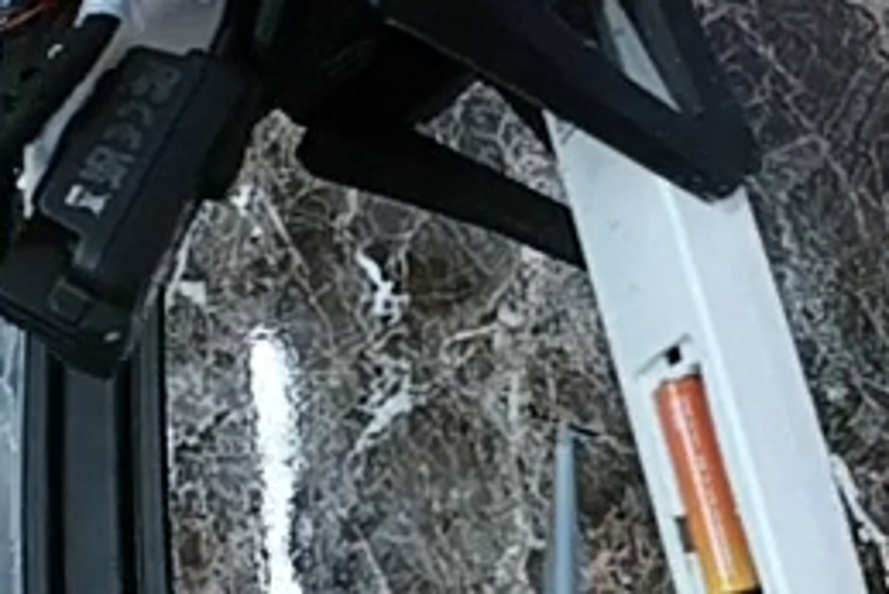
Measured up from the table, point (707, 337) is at 7 in.
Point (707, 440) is 6 in above the table.
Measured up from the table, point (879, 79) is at 0 in.
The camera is 14 in above the table.
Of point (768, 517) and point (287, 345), point (287, 345) is lower.
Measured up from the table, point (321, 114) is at 7 in.
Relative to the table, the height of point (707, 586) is 6 in.
